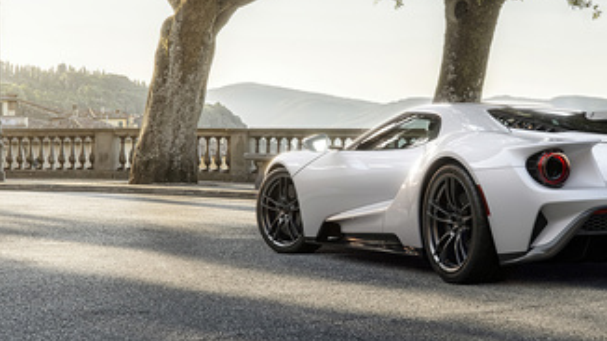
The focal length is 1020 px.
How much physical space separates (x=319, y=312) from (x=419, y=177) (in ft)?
5.40

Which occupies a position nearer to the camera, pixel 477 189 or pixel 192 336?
pixel 192 336

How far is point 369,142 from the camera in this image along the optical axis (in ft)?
26.3

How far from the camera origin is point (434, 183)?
6919 mm

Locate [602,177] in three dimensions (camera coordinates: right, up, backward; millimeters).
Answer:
(1854, -49, -6199)

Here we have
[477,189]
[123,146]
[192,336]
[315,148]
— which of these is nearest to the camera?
[192,336]

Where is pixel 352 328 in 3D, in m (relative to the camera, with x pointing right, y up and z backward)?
(0.26, -0.82, -5.33)

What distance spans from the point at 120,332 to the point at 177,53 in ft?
58.5

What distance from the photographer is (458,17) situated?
18.3 metres

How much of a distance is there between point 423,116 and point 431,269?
1.15 m

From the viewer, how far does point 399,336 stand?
5.11m

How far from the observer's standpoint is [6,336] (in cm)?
531

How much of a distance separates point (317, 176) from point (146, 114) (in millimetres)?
15328

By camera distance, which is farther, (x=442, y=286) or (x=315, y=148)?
(x=315, y=148)

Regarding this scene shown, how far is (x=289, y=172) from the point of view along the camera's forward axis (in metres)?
8.63

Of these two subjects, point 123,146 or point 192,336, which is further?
point 123,146

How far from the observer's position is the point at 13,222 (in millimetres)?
12618

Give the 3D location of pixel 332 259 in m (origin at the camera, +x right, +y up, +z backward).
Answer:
(0.24, -0.72, -8.29)

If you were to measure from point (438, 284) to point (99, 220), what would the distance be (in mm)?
6823

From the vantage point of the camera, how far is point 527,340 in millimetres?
4939

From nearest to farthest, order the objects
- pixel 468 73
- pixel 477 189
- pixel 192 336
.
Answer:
pixel 192 336
pixel 477 189
pixel 468 73

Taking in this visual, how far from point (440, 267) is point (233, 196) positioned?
1247 cm

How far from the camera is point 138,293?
262 inches
